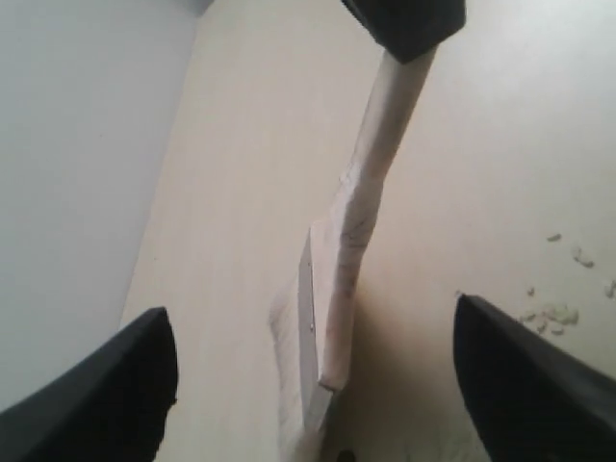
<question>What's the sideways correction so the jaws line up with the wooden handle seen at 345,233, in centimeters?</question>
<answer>Right: 1.2 centimeters</answer>
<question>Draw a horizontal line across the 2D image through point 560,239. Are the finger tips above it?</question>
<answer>No</answer>
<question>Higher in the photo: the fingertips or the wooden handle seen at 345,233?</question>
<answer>The wooden handle seen at 345,233</answer>
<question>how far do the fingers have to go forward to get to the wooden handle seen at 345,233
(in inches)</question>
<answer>Around 1.9 inches</answer>
